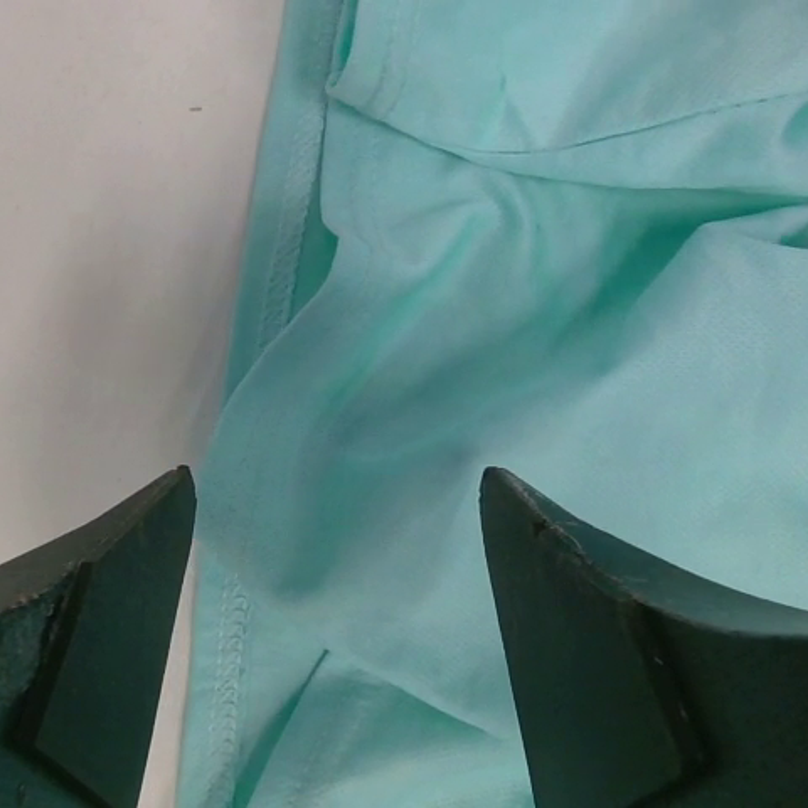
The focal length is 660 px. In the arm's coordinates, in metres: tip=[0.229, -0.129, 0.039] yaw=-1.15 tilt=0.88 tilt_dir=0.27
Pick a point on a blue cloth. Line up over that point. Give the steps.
Blue cloth: pixel (563, 243)
Going straight down, the gripper lands at: (318, 474)
Error right in the image ~ 0.072 m
Error up in the image ~ 0.062 m
Image right, in the arm's axes = (cos(yaw), sin(yaw)) = (cos(-1.15), sin(-1.15)) = (0.408, -0.913)
Image up, in the arm's axes = (-sin(yaw), cos(yaw)) = (0.913, 0.408)
Move = error right * image right + error up * image up = 0.072 * (0.408, -0.913) + 0.062 * (0.913, 0.408) = (0.086, -0.040) m
Target = tip + move = (0.229, -0.129) + (0.086, -0.040) = (0.315, -0.169) m
Distance to move = sqrt(0.086**2 + (-0.040)**2) = 0.095 m
Already lined up (within 0.02 m)? 0.095 >= 0.02, so no
